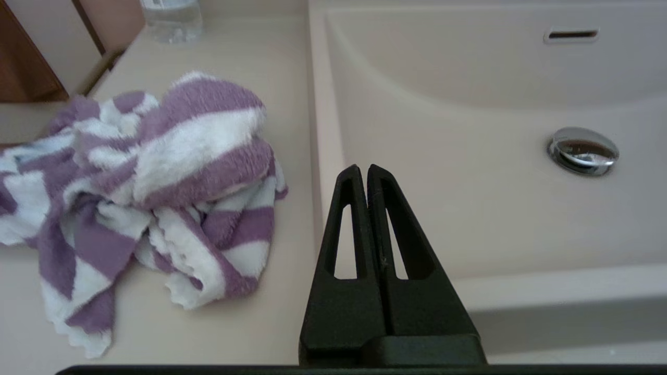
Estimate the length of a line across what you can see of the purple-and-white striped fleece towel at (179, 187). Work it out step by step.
Physical span ≈ 14.8 cm
Endpoints: (37, 248), (271, 149)
Span in the image = sqrt((271 - 37)^2 + (248 - 149)^2) = 254 px
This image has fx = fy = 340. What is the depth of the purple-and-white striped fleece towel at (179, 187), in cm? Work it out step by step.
Depth = focal length * physical span / span in the image = 340 * 14.8 / 254 = 19.8 cm
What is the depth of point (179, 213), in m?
0.200
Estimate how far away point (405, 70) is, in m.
0.415
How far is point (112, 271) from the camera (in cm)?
19.1
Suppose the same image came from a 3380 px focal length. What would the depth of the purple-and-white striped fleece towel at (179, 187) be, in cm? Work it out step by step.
Depth = focal length * physical span / span in the image = 3380 * 14.8 / 254 = 196.9 cm
